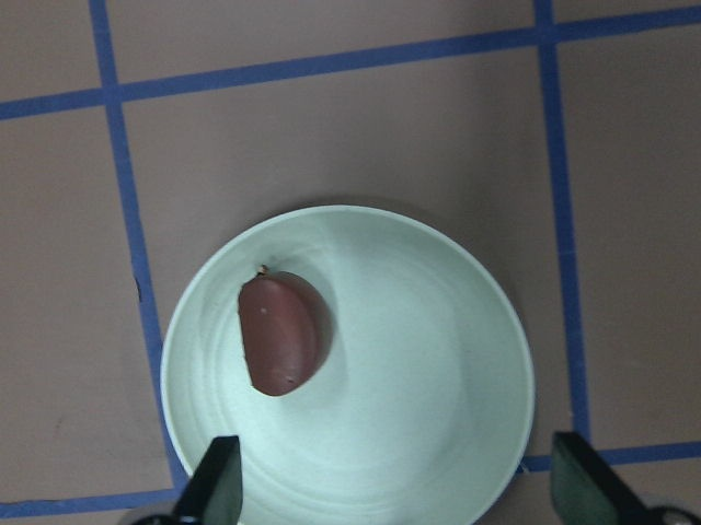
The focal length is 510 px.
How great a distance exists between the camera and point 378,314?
287 millimetres

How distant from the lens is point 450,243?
25.7 cm

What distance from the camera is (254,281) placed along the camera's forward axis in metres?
0.257

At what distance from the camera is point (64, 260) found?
297mm

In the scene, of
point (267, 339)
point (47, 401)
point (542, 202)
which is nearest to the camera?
point (267, 339)

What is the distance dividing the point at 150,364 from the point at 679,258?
1.010 feet

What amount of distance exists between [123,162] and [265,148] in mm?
82

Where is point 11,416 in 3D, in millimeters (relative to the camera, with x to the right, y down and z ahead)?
(-212, 95, 310)

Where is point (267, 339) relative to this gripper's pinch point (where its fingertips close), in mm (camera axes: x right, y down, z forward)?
(-55, -20, 91)

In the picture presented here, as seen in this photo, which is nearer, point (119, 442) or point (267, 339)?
point (267, 339)

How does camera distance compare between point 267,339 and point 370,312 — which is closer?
point 267,339

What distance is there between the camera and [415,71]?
0.897 feet

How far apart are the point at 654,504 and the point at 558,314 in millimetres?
127

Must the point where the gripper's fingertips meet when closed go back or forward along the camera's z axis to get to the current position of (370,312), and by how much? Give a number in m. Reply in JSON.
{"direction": "forward", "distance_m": 0.126}

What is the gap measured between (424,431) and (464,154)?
0.159m

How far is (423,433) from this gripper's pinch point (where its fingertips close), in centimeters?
14.2

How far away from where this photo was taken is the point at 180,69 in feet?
0.918

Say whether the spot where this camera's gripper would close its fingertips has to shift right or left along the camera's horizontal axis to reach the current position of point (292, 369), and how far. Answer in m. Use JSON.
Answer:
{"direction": "left", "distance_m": 0.043}

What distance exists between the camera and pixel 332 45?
0.900 feet

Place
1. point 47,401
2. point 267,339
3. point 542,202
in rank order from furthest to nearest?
point 47,401 > point 542,202 > point 267,339

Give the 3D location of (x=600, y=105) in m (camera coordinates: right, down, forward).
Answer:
(0.131, -0.084, 0.270)

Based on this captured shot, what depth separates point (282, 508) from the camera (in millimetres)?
297

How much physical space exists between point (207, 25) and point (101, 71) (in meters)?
0.065

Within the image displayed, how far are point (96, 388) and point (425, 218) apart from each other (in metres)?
0.221

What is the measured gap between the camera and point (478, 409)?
0.935ft

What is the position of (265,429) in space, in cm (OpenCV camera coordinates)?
(-5.3, 9.9, 29.9)
